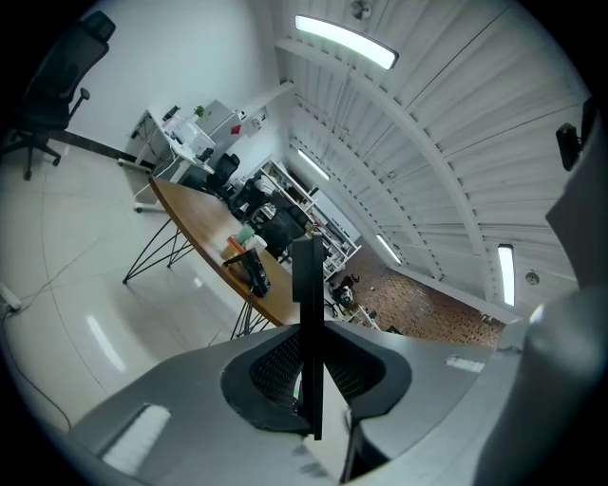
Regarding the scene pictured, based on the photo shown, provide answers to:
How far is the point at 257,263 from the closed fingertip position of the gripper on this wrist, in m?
0.473

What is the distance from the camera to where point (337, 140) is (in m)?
2.444

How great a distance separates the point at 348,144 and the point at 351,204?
1.944 metres

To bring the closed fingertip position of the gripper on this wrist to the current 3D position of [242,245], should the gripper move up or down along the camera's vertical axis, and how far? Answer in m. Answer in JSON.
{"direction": "up", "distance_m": 0.046}

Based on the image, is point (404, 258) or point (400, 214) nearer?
point (400, 214)

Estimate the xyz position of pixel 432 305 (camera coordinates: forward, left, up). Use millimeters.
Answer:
(2503, -2893, -1407)

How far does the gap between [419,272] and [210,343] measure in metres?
4.611

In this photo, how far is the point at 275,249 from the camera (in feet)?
5.976

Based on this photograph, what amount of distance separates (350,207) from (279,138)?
2.798 m

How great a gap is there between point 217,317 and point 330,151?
3.666m

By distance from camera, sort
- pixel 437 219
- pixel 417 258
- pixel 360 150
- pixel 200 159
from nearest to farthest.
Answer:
pixel 200 159, pixel 437 219, pixel 360 150, pixel 417 258

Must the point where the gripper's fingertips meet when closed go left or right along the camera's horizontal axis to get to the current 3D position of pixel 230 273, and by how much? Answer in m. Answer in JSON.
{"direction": "left", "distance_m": 0.271}

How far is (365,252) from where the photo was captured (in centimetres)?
521.1

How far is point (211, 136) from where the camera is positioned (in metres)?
1.385

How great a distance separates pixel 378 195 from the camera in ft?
8.622

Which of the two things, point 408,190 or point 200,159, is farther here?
point 408,190

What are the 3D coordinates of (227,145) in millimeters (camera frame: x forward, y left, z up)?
(1748, 1176, 1475)

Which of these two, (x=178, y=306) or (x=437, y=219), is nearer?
(x=178, y=306)

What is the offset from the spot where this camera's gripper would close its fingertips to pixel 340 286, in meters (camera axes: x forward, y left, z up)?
(3.464, -0.882, -1.045)

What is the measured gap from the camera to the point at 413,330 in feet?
7.914

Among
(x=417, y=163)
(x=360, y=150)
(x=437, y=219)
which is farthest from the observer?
(x=360, y=150)

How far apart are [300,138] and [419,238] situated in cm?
393.4

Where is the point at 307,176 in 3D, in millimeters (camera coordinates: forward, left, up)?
(4206, -39, 2106)

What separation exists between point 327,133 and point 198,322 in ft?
11.274

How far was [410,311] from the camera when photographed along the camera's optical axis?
9.155ft

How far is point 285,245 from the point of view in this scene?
72.74 inches

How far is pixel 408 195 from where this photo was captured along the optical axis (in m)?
2.137
